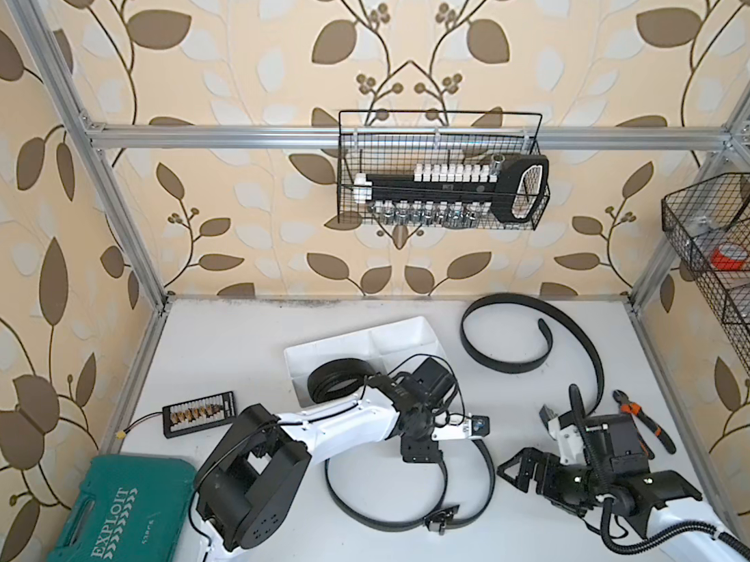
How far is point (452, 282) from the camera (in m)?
1.22
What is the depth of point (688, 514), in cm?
55.7
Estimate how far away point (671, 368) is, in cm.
115.7
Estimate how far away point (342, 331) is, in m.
1.07
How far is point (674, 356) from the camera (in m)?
1.18
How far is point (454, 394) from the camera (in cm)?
77.5
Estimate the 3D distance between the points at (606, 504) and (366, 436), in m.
0.30
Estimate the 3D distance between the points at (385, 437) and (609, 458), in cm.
29.2
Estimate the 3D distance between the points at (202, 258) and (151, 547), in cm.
64.9
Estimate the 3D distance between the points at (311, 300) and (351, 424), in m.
0.68
